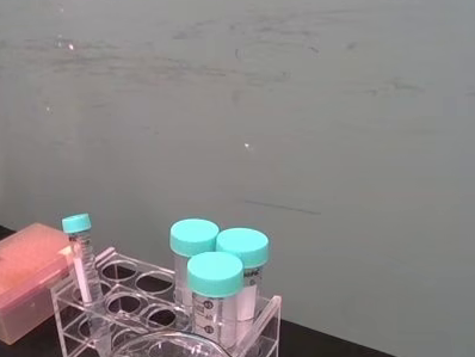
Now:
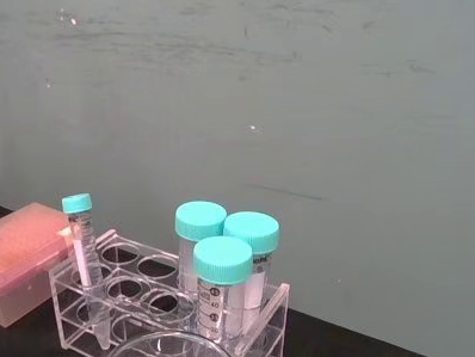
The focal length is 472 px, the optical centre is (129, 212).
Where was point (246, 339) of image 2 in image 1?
[239, 350]
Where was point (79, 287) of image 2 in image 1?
[80, 303]
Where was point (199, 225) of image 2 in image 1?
[193, 241]
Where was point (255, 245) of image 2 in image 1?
[246, 259]
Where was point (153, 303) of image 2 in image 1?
[151, 318]
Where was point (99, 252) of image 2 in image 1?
[99, 269]
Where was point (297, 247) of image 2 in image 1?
[294, 261]
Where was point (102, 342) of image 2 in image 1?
[103, 356]
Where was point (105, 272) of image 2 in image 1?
[105, 289]
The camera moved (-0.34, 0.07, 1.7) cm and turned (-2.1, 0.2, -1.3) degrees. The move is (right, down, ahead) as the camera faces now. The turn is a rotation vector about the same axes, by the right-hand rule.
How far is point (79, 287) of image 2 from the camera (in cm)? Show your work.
Same point in image 1: (80, 303)
Lens distortion: small
Corrected for the turn = (80, 303) rotated by (2.1, -0.2, 1.3) degrees = (77, 284)
Shift in y = 284 − 287 = -3 px, too small to triangulate
Depth ≈ 35.2 cm
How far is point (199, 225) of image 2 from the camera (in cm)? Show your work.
Same point in image 1: (193, 241)
Lens distortion: small
Corrected for the turn = (193, 241) rotated by (2.1, -0.2, 1.3) degrees = (191, 225)
Shift in x = 191 − 199 = -8 px, too small to triangulate
Depth ≈ 29.7 cm
